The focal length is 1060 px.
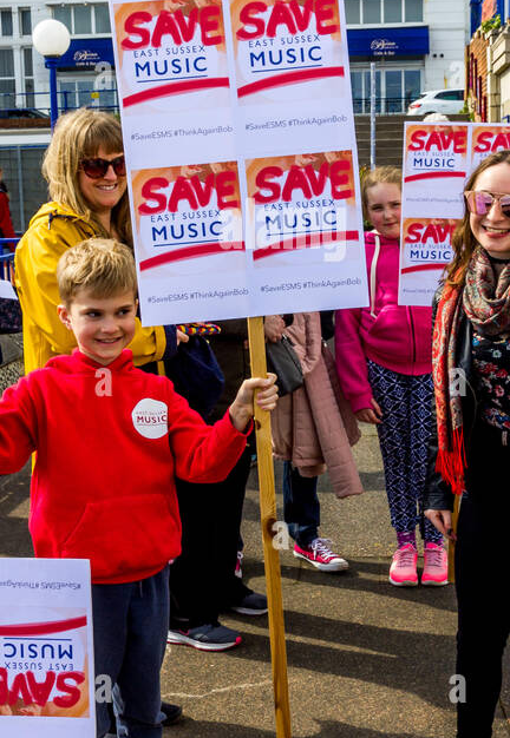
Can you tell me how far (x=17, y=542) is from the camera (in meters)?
6.03

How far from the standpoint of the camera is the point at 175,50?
3305 millimetres

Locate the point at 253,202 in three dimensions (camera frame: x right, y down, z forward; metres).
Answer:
(-0.01, -0.54, 3.40)

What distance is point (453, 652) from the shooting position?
4.58 metres

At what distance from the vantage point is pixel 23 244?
3.49 metres

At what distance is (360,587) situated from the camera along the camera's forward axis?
17.3ft

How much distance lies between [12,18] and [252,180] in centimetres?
3964

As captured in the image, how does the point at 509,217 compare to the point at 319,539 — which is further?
the point at 319,539

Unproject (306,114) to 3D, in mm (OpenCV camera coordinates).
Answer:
(166, -822, 3366)

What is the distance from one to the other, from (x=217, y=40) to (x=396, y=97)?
1415 inches

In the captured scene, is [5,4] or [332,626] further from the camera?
[5,4]

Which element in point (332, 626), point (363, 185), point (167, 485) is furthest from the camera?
point (363, 185)

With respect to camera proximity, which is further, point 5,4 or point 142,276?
point 5,4

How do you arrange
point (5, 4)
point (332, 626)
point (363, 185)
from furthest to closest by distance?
point (5, 4), point (363, 185), point (332, 626)

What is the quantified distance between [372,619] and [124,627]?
2.03 meters

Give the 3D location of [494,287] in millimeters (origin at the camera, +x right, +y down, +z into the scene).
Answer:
(776, -268, 3408)

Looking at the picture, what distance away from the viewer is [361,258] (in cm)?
347

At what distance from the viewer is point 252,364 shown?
11.0ft

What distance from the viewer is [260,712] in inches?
165

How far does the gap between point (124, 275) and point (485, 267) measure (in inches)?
47.9

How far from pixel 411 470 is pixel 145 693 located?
2458 millimetres

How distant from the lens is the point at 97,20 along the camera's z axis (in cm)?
3928

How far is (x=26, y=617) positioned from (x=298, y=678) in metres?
1.84
